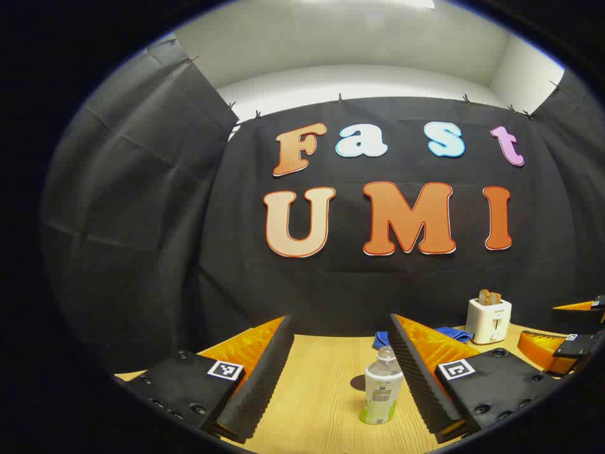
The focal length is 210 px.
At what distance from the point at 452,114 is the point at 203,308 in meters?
1.396

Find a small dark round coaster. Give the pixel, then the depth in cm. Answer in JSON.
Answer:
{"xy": [355, 382], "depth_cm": 28.7}

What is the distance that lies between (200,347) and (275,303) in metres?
0.416

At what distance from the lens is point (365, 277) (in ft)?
1.869

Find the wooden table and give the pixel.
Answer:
(315, 404)

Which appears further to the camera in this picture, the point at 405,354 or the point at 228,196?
the point at 228,196

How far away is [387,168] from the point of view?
60.2 centimetres

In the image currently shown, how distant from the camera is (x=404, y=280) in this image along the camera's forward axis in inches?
21.14

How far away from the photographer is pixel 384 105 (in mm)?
669

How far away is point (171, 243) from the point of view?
58.7 centimetres

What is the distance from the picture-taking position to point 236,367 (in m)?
0.066

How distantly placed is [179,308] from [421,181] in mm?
960

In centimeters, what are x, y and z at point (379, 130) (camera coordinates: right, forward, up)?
(27.7, 64.7, 42.6)

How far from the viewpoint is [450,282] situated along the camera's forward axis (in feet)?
1.623

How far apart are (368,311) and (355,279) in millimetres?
131

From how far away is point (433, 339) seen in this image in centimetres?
8.0

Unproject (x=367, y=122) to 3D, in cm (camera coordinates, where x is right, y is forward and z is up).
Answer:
(23.8, 67.6, 48.3)

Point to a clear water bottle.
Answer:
[382,386]

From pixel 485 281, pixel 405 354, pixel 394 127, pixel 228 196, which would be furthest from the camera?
pixel 228 196

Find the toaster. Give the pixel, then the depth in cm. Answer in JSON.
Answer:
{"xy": [488, 319], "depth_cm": 30.3}

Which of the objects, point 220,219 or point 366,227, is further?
point 220,219
